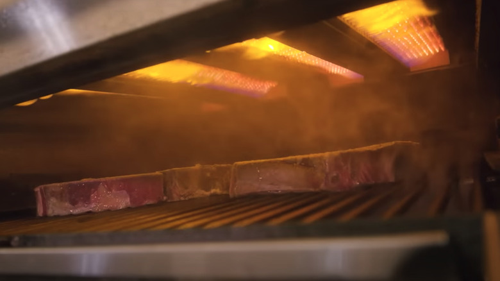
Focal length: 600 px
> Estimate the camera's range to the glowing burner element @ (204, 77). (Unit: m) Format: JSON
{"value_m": 0.769}
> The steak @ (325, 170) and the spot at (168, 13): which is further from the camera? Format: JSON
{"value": "steak @ (325, 170)"}
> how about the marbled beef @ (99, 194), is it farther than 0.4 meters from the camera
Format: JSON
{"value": true}
